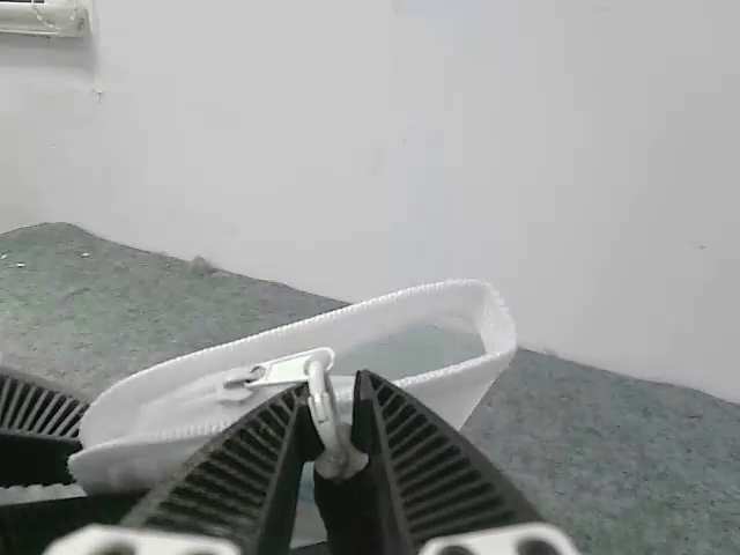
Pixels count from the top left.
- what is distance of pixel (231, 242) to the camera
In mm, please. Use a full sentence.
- From the viewpoint of this photo, pixel (231, 242) is 567 mm away.
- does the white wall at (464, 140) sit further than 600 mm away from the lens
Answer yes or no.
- No
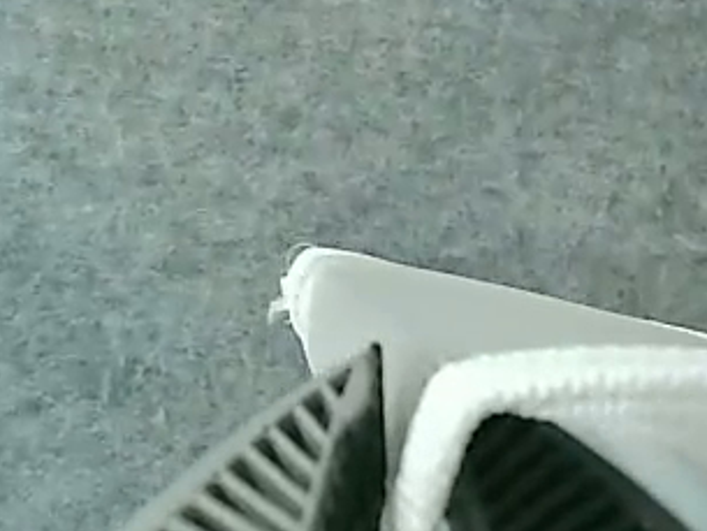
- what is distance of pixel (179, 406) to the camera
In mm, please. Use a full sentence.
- From the viewpoint of this photo, pixel (179, 406) is 365 mm away.
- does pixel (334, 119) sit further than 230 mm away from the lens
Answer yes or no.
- Yes
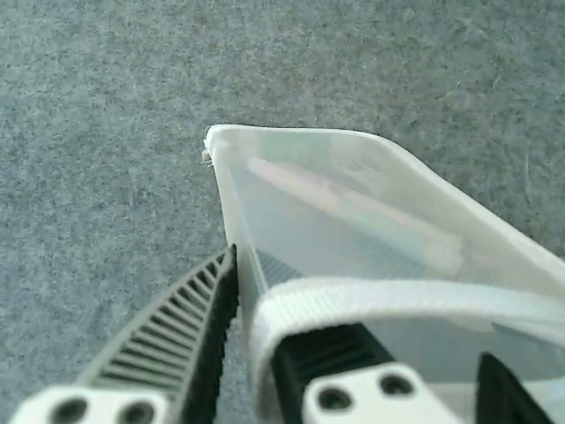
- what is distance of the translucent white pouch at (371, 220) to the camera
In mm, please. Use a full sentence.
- From the viewpoint of this photo, the translucent white pouch at (371, 220) is 256 mm away.
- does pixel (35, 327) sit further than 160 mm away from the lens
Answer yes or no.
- Yes
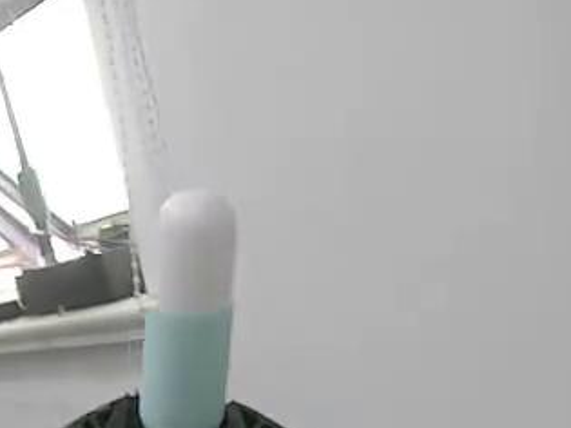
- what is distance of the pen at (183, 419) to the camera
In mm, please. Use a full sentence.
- From the viewpoint of this photo, the pen at (183, 419) is 116 mm away.
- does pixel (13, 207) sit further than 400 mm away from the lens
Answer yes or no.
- Yes
